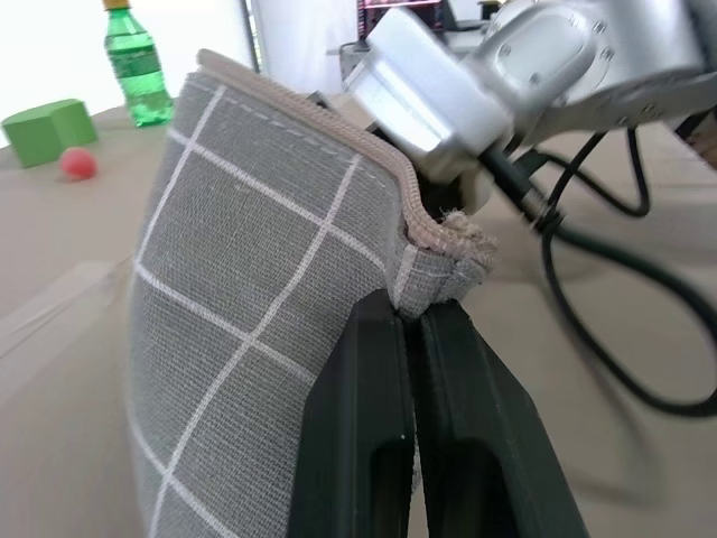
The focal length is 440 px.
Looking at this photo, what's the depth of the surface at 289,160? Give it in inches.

4.4

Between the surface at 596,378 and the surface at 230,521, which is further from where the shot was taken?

surface at 596,378

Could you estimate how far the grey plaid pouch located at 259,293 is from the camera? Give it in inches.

4.2

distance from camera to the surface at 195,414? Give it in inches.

4.1

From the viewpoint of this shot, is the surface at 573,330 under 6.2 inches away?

No

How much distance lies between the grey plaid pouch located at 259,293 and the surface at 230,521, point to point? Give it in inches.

2.0

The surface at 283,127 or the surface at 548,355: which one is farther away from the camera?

surface at 548,355

